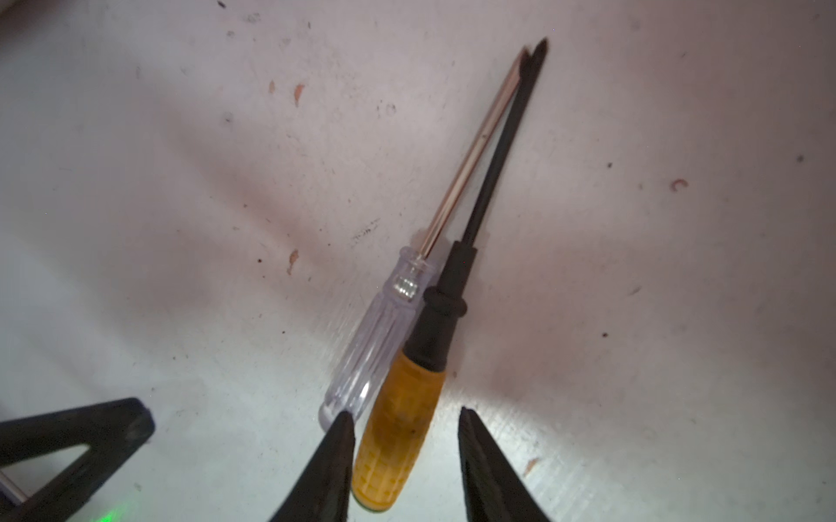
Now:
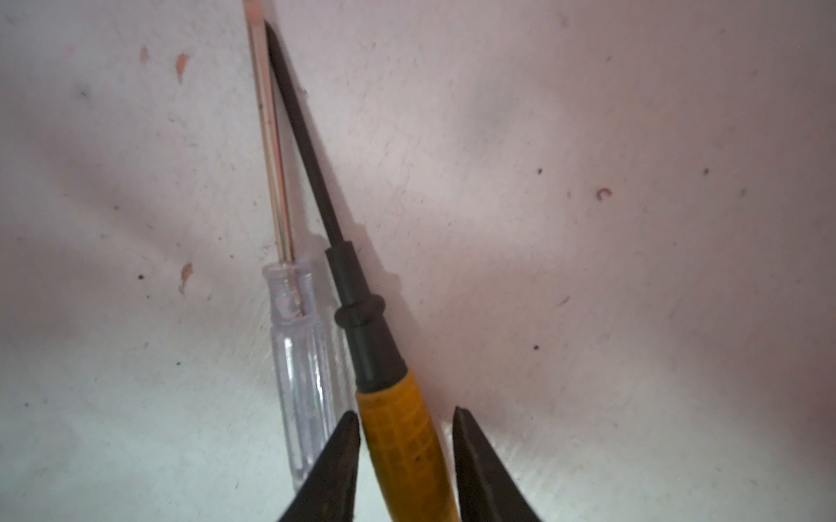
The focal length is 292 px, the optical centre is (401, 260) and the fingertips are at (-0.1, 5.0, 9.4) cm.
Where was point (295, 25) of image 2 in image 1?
[387, 53]
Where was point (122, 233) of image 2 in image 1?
[248, 226]
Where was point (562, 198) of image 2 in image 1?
[633, 190]
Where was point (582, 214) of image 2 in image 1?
[655, 205]
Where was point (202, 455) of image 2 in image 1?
[297, 410]
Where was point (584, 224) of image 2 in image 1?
[656, 214]
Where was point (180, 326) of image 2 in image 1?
[286, 301]
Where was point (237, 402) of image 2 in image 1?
[327, 368]
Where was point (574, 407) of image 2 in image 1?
[645, 398]
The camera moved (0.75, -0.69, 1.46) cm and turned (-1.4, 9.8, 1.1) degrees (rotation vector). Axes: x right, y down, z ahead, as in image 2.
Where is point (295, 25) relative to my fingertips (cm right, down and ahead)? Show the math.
In image 1: (387, 53)
Lens distortion: small
Without the rotation = (387, 53) rotated by (1.4, -9.8, -1.1) degrees = (331, 38)
Parallax in x = 331 - 295 = 36 px
Pixels from centre = 331 - 401 = -70 px
Depth = (focal length * move right - pixels from centre * move ahead) / parallax = (292 * 0.75 - (-70) * 1.46) / 36 = (219 - (-102.2)) / 36 = 321.2 / 36 = 8.9 cm
Right of the camera: about -3.2 cm
Down from the camera: about -6.7 cm
Offset = (right, down, depth) - fingertips = (-3.2, -6.7, 8.9) - (-0.1, 5.0, 9.4) = (-3.1, -11.7, -0.5) cm
Would the fingertips close on that exact spot? no
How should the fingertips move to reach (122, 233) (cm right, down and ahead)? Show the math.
In image 1: (248, 226)
Lens distortion: small
Without the rotation = (248, 226) rotated by (1.4, -9.8, -1.1) degrees = (176, 218)
Parallax in x = 176 - 122 = 54 px
Pixels from centre = 176 - 401 = -225 px
Depth = (focal length * move right - pixels from centre * move ahead) / parallax = (292 * 0.75 - (-225) * 1.46) / 54 = (219 - (-328.5)) / 54 = 547.5 / 54 = 10.1 cm
Right of the camera = (x - centre x) * depth / focal length = (122 - 401) * 10.1 / 292 = -9.7 cm
Down from the camera = (y - centre y) * depth / focal length = (233 - 260) * 10.1 / 292 = -0.9 cm
Offset = (right, down, depth) - fingertips = (-9.7, -0.9, 10.1) - (-0.1, 5.0, 9.4) = (-9.6, -5.9, 0.7) cm
Would the fingertips close on that exact spot? no
